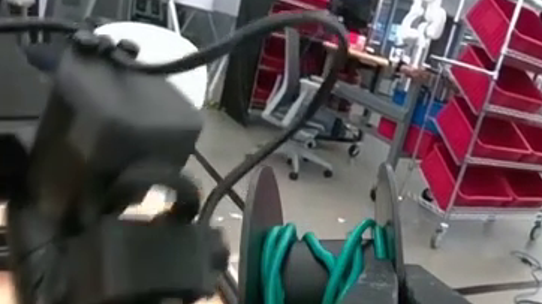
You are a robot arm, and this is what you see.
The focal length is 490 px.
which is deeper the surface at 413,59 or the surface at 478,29 The surface at 413,59.
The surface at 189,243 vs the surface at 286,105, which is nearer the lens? The surface at 189,243.
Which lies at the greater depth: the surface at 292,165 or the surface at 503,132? The surface at 292,165.
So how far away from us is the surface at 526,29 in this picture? Approximately 2.81 m.
